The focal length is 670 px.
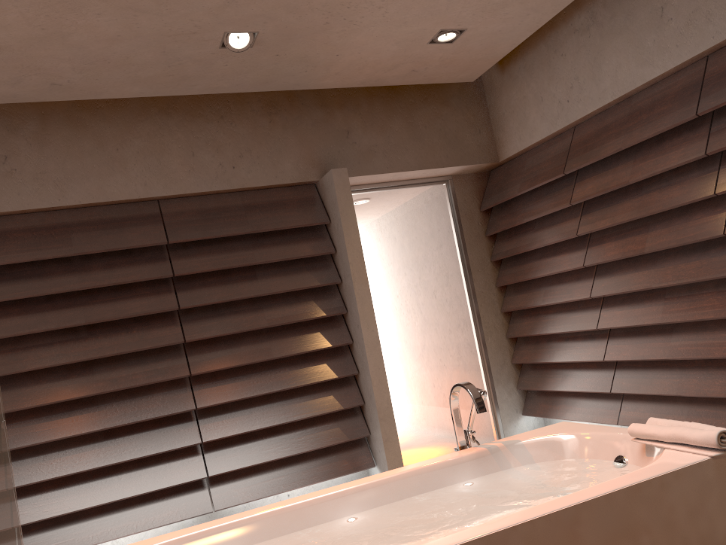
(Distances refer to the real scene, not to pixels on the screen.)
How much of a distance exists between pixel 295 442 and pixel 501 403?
1.63 meters

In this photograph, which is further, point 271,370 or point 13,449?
point 271,370

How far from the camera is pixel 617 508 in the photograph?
173 cm

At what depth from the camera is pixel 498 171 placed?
4.88 metres

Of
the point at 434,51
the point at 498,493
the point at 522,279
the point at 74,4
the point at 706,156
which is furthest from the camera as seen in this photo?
the point at 522,279

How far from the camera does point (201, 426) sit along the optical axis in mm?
3745

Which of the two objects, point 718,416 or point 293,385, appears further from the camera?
point 293,385

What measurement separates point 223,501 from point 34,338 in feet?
4.42

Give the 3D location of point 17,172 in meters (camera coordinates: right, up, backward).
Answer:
(-1.87, 0.54, -3.63)

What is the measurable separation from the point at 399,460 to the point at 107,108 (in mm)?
2646

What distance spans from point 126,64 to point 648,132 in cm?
262

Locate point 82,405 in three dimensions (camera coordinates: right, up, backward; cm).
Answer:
(-150, -71, -358)

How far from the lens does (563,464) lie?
7.89ft

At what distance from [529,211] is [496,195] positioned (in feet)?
1.27

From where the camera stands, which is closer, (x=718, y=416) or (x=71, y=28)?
(x=71, y=28)

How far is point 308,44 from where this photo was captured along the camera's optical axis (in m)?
3.40

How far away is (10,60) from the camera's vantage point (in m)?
3.00

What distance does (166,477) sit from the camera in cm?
362

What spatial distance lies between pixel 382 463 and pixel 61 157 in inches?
99.5

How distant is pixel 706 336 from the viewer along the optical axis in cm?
329

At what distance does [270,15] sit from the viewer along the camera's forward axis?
9.95ft

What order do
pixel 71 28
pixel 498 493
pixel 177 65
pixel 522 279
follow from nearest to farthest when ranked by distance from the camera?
pixel 498 493
pixel 71 28
pixel 177 65
pixel 522 279

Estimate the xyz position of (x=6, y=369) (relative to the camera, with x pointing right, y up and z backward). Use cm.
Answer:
(-182, -50, -341)
